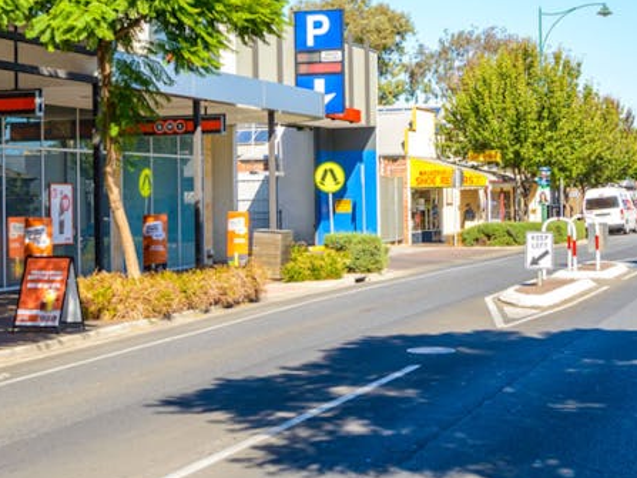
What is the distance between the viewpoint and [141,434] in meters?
9.67

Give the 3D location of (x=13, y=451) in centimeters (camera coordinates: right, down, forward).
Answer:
(-218, 152, 907)

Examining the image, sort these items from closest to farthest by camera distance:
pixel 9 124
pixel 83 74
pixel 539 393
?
1. pixel 539 393
2. pixel 83 74
3. pixel 9 124

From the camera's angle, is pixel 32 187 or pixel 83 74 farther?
pixel 32 187

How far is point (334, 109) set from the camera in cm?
3908

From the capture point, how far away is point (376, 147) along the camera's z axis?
4744 centimetres

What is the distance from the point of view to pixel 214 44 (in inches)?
760

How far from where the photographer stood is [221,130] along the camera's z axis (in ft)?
81.7

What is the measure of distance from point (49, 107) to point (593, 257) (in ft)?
54.0

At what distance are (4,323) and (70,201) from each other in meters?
4.50

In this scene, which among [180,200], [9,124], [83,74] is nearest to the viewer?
[83,74]

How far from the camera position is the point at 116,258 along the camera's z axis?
99.5 feet

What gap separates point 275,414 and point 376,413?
2.73ft

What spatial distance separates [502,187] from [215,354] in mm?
49834

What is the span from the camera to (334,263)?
28.7m

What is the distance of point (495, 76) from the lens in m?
48.7

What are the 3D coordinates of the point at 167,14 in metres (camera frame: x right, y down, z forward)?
(-2.23, -3.30, 18.56)

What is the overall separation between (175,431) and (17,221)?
49.6 feet

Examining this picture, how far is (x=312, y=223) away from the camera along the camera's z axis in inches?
1784

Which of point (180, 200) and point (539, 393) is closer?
point (539, 393)

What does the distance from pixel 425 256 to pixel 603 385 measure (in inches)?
1129

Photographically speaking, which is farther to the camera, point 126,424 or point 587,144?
point 587,144

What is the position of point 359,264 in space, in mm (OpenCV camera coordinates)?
(984, 613, 30595)
